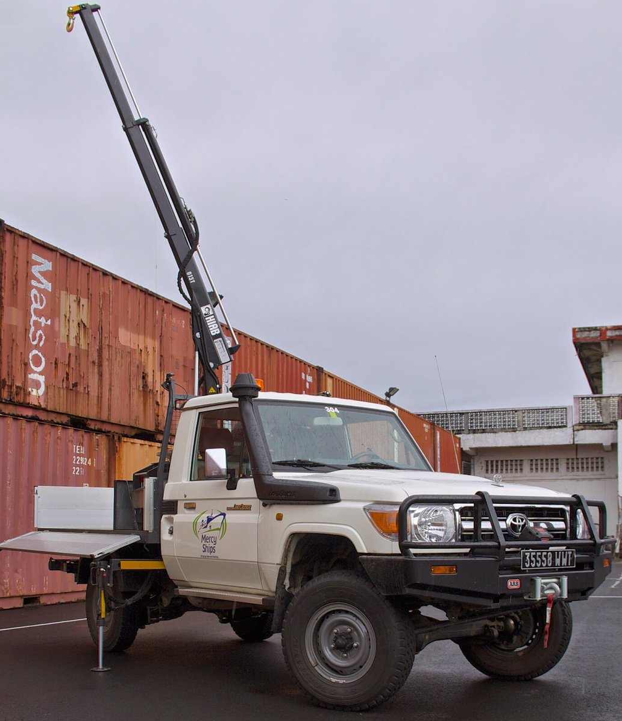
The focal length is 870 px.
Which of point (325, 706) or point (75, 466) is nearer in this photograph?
point (325, 706)

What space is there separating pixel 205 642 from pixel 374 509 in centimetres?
386

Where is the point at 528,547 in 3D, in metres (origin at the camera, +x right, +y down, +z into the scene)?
(1.34, 1.15, 5.33)

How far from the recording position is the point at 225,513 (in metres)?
6.31

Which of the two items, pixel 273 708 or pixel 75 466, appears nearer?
pixel 273 708

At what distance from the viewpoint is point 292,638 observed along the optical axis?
548cm

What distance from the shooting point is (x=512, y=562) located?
5.19 meters

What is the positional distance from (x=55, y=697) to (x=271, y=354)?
12.1m

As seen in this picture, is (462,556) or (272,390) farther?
(272,390)

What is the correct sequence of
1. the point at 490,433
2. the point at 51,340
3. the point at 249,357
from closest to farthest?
the point at 51,340
the point at 249,357
the point at 490,433

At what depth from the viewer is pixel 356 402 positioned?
7105 millimetres

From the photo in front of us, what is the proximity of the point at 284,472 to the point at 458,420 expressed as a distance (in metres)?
31.6

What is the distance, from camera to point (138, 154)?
1081 cm

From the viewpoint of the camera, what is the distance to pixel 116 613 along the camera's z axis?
7516mm

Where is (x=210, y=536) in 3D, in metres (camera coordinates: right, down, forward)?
(-0.74, 1.29, 6.38)

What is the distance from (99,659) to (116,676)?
43cm

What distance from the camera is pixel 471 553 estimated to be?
17.0ft

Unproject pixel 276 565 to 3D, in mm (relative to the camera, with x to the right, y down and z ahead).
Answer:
(-230, 1381, 5844)

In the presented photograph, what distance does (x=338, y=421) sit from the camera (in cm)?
673

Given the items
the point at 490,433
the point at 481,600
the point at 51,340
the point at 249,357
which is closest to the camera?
the point at 481,600

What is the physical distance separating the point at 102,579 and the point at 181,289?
4.48 meters

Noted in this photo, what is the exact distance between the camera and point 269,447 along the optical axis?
6152 millimetres

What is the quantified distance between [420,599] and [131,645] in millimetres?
3725
